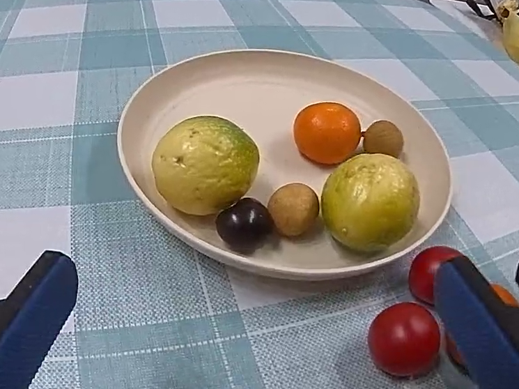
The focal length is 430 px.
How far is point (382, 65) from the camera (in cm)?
39.5
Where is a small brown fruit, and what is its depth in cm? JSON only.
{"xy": [295, 205], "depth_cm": 20.2}
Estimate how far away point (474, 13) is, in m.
0.92
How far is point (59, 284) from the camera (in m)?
0.10
